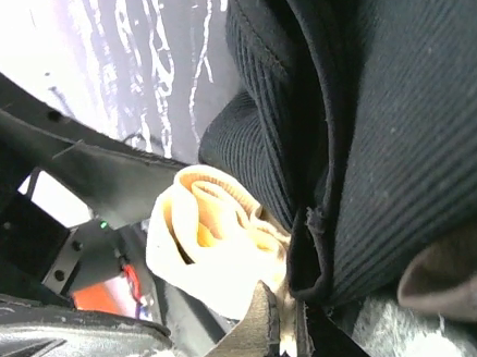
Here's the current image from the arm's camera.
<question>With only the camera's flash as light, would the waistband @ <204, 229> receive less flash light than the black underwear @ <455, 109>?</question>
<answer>yes</answer>
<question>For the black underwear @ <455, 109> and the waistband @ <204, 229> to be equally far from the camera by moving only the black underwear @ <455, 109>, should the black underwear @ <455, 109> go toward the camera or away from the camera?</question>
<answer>away from the camera</answer>
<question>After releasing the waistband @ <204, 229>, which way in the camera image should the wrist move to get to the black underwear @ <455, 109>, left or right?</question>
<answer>right</answer>
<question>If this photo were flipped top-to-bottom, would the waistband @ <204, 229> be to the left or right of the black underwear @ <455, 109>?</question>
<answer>left</answer>
